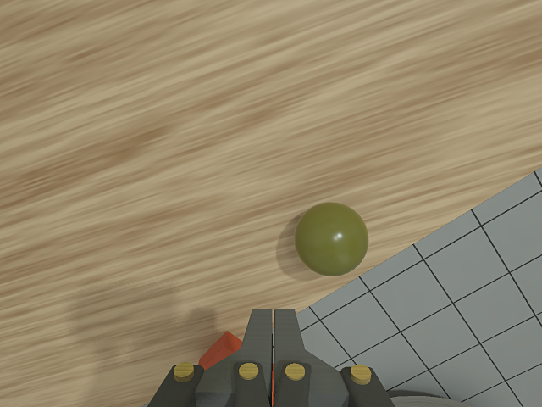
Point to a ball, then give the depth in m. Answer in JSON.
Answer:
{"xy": [331, 239], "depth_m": 0.175}

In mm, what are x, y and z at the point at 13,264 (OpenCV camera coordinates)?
(-164, 39, 229)

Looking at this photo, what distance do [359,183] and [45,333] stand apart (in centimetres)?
23.1

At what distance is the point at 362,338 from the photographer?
23.8 cm

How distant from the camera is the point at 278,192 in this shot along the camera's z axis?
8.19 inches

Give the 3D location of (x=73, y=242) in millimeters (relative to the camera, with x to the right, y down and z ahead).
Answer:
(-122, 24, 223)

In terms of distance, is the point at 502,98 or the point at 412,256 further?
the point at 412,256

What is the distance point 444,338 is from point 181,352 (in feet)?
0.575

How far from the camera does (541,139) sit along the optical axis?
0.636ft

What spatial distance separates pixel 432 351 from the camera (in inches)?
9.44

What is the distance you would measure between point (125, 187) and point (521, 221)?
230 millimetres

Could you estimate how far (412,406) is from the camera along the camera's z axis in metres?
0.237

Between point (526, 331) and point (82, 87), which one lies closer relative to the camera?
point (82, 87)

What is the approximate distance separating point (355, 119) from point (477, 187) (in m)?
0.080

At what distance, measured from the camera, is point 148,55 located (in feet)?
0.613

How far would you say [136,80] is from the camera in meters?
0.191

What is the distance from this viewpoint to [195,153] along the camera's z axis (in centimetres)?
20.3
